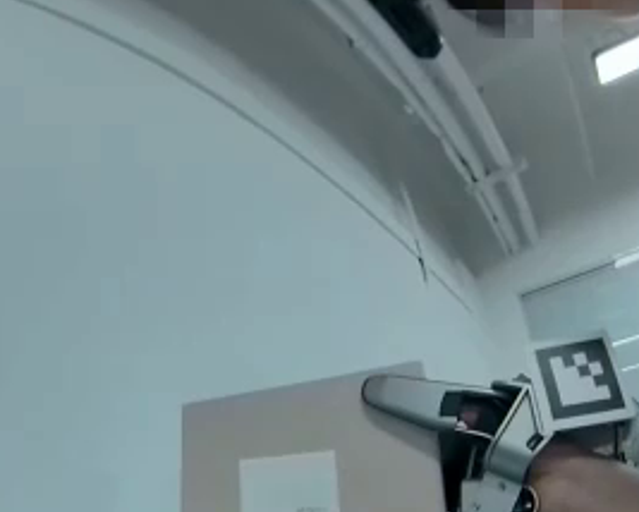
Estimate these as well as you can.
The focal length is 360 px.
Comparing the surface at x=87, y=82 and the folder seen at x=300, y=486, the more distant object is the surface at x=87, y=82.
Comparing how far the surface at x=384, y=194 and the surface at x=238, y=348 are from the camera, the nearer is the surface at x=238, y=348.
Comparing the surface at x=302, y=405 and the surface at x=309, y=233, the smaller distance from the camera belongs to the surface at x=302, y=405.
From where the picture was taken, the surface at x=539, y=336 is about 102 inches away.
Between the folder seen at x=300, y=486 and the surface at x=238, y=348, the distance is 17 inches.
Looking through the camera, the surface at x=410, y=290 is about 62 inches away.
